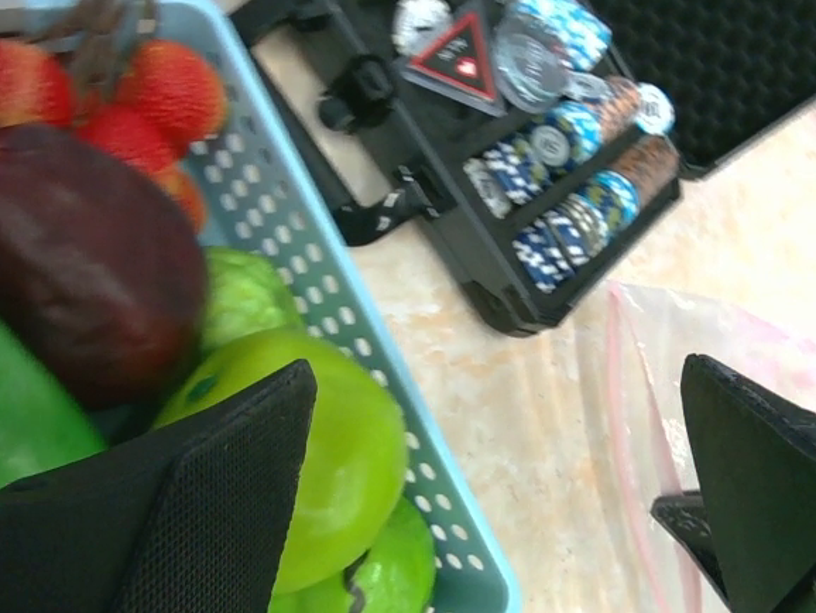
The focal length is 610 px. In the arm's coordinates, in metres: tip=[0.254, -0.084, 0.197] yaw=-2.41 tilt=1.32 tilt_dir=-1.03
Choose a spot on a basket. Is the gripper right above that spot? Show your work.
Basket: pixel (268, 216)
Spot straight below the gripper: (383, 411)
Offset right in the picture ≈ -0.028 m
Offset up in the picture ≈ 0.093 m
Picture right, in the arm's axes = (cos(yaw), sin(yaw)) = (cos(-2.41), sin(-2.41)) = (-0.744, -0.668)
Picture up, in the arm's axes = (-sin(yaw), cos(yaw)) = (0.668, -0.744)
Move = offset right × picture right + offset up × picture up = -0.028 × (-0.744, -0.668) + 0.093 × (0.668, -0.744) = (0.083, -0.050) m
Target = tip + move = (0.254, -0.084) + (0.083, -0.050) = (0.337, -0.134) m
Length of the move = √(0.083² + (-0.050)²) = 0.097 m
Lined up (within 0.02 m)? 0.097 ≥ 0.02, so no
